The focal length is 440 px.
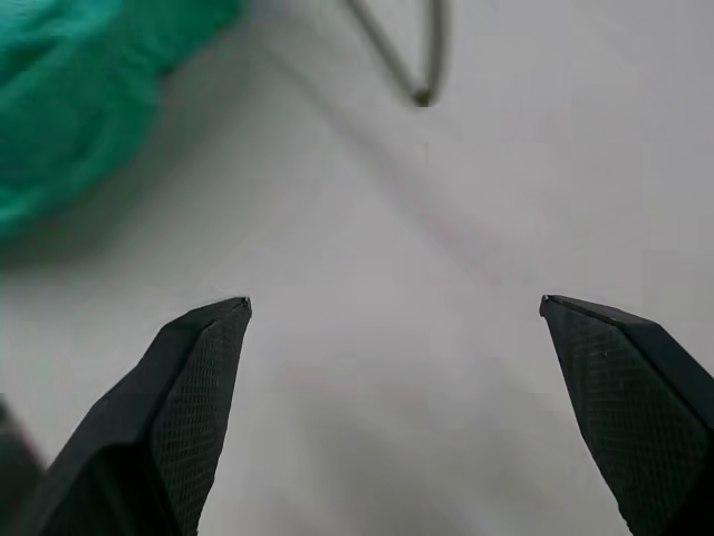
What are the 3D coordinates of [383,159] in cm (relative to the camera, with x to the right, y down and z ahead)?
(1.5, -5.3, 21.5)

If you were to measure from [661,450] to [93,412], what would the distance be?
0.08 meters

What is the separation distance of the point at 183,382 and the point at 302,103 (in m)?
0.19

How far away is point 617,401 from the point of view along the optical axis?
74 mm

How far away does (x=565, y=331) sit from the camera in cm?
9.3

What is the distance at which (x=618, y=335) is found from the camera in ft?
0.24

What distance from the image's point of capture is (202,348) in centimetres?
7.3

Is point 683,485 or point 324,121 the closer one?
point 683,485

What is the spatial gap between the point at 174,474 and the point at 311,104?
196 millimetres

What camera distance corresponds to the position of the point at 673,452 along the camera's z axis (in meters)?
0.06

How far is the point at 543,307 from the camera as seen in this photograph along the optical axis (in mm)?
103

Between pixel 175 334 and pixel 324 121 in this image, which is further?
pixel 324 121

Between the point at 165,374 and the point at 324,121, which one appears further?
the point at 324,121

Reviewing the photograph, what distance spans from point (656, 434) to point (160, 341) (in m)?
0.08

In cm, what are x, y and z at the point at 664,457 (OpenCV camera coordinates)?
(4.5, 2.8, 6.3)

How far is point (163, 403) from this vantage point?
0.06 meters

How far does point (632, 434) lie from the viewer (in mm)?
70

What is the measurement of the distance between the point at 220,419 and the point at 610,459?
0.230 ft

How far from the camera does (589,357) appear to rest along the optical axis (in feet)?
0.27

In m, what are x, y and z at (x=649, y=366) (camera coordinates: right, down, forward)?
(0.046, 0.015, 0.067)
